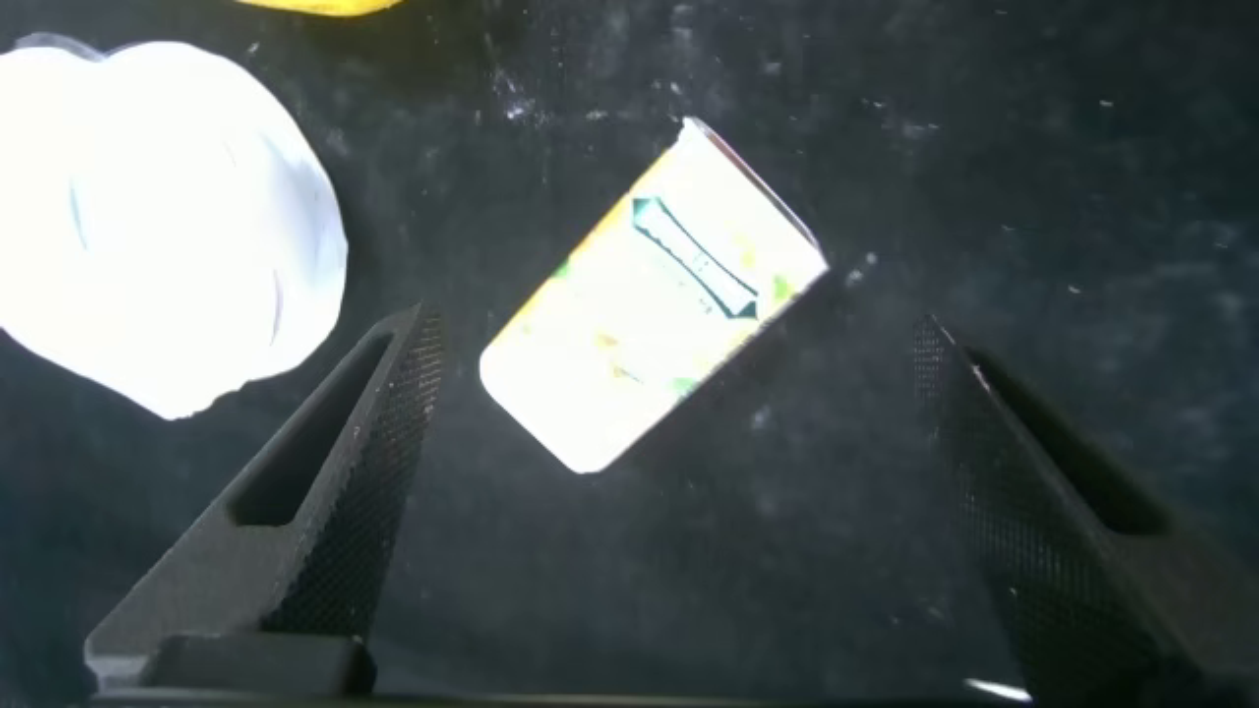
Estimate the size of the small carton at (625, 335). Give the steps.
Physical size ≈ 8.2 cm
Opposite edges: (533, 436), (765, 184)
Size in pixels = sqrt((765 - 533)^2 + (436 - 184)^2) = 343 px
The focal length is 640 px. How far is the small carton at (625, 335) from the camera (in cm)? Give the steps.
Depth = focal length * physical size / size in pixels = 640 * 8.2 / 343 = 15.3 cm
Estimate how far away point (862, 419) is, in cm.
18.2
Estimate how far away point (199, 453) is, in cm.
23.8
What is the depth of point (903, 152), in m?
0.16
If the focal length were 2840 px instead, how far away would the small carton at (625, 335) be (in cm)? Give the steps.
Depth = focal length * physical size / size in pixels = 2840 * 8.2 / 343 = 67.9 cm
